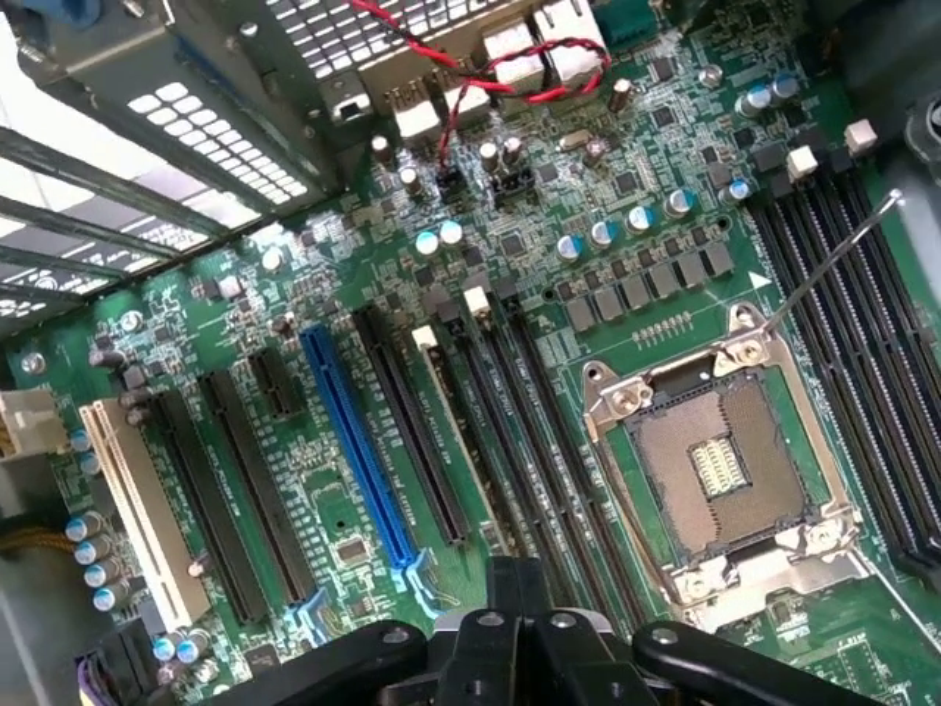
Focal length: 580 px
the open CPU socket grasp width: 8 cm.
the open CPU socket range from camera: 21 cm.
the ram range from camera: 21 cm.
